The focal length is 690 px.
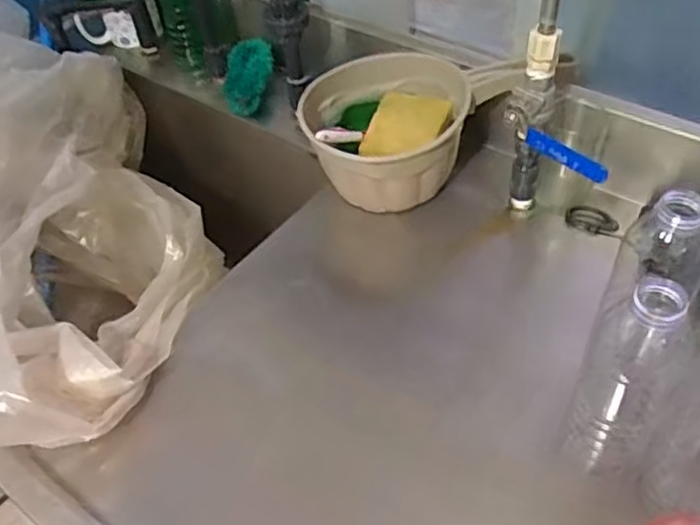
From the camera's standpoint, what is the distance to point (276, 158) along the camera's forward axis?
1.173 meters

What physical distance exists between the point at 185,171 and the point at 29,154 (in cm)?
37.8

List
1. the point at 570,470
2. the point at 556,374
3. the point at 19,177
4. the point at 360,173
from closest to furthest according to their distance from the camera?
the point at 570,470, the point at 556,374, the point at 360,173, the point at 19,177

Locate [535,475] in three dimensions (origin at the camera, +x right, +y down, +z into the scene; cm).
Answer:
(15.0, 17.2, 55.7)

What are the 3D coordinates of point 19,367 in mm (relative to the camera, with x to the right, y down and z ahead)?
(-270, 86, 563)

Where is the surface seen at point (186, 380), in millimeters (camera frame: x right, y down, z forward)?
(-155, 111, 655)

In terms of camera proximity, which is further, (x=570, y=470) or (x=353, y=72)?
(x=353, y=72)

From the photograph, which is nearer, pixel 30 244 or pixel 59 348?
pixel 59 348

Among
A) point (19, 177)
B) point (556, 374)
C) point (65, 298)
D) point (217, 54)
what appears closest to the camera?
point (556, 374)

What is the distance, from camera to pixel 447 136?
2.277ft

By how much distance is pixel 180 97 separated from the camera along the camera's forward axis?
106.8 cm

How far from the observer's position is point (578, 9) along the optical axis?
0.749 m

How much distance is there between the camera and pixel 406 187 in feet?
2.347

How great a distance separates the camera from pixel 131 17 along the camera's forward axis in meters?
0.985

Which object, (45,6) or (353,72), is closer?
(353,72)

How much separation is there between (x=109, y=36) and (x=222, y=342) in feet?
2.058

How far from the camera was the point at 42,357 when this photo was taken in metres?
0.595

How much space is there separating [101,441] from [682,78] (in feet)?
2.263

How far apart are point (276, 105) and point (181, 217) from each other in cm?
22.8

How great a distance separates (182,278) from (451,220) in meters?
0.294

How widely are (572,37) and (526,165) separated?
0.172 m

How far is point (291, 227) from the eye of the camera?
73.8cm

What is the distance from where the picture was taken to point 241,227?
1257mm
